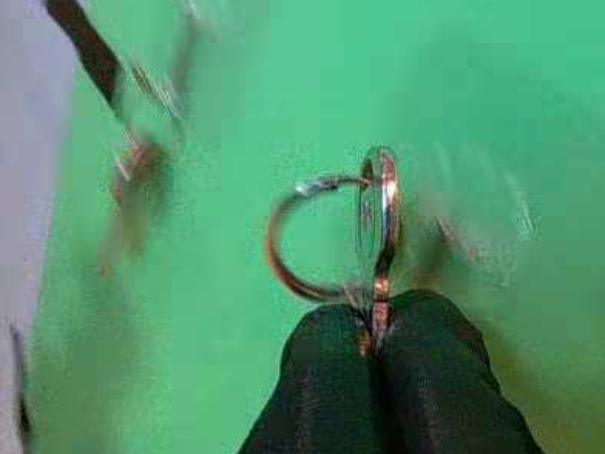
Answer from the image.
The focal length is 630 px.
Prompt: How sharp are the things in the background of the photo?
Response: The background things look blurry and smeared.

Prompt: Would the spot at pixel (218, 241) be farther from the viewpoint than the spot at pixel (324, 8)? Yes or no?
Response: yes

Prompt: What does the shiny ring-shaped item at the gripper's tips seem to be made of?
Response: Shiny metal

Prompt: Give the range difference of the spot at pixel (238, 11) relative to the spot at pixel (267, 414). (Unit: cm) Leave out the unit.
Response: 8.3

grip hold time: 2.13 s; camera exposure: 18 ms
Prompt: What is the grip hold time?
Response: 2.13 s

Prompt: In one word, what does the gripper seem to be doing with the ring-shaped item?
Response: Holding

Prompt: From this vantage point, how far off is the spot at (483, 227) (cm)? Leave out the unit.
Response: 9.9

